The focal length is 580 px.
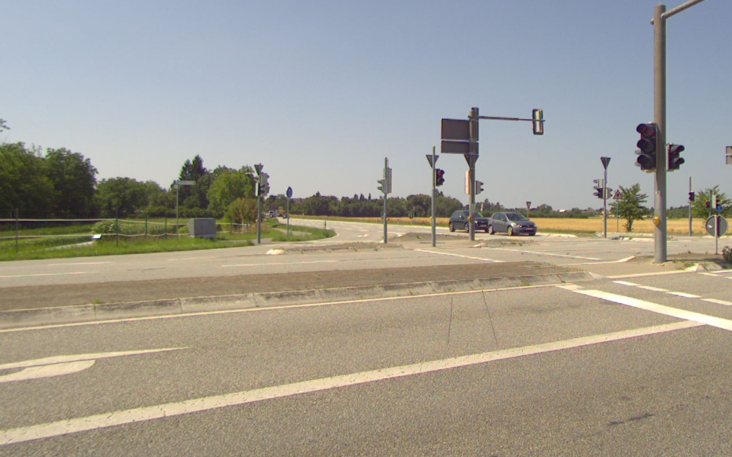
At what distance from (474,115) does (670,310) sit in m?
22.6

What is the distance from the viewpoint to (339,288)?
29.0 feet

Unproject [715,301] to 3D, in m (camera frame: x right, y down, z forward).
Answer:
(5.16, 1.03, 8.52)

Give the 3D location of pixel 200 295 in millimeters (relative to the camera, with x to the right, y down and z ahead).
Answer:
(-2179, 852, 7846)

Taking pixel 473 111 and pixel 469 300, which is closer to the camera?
pixel 469 300

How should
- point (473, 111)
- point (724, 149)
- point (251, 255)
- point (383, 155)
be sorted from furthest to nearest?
point (724, 149) > point (473, 111) > point (383, 155) > point (251, 255)

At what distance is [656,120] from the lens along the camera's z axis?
14339 millimetres

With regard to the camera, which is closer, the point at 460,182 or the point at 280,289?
the point at 280,289

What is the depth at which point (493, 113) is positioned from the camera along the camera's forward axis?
29.8 metres

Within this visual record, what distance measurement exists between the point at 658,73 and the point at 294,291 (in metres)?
11.1

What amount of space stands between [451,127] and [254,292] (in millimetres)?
22344

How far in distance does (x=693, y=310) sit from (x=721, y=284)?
332 centimetres

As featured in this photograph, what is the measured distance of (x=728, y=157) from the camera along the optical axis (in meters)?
36.9

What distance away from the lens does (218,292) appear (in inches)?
316

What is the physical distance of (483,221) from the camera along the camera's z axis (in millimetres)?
42453

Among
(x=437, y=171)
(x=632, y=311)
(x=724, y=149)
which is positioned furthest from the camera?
(x=724, y=149)

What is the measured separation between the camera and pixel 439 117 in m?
28.9

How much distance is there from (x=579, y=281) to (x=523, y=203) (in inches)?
1930

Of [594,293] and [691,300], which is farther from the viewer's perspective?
[594,293]

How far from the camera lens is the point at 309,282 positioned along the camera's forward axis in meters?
8.85

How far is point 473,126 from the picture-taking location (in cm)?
2938

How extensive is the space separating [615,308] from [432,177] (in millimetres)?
15484

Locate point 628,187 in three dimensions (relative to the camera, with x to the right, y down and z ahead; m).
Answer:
(29.36, -4.47, 64.24)
